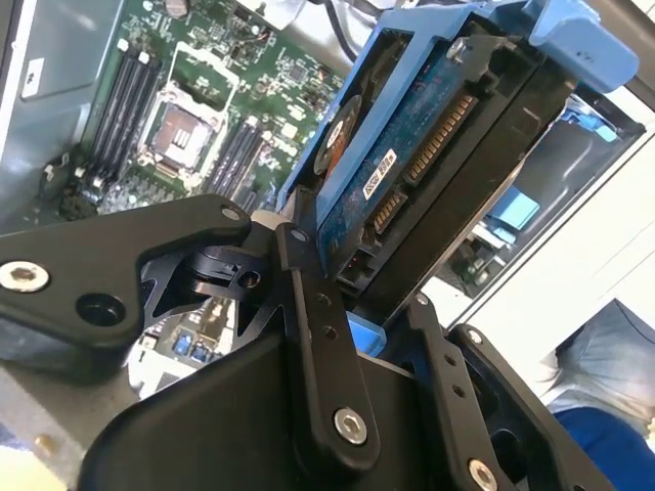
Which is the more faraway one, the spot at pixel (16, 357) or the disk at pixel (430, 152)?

disk at pixel (430, 152)

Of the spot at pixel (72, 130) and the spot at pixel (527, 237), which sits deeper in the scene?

spot at pixel (72, 130)

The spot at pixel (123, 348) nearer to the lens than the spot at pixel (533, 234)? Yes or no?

Yes.

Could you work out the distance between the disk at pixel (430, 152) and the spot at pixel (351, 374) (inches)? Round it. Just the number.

2

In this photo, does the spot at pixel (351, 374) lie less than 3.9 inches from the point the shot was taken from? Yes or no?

Yes.

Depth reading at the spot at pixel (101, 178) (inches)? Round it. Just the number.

18

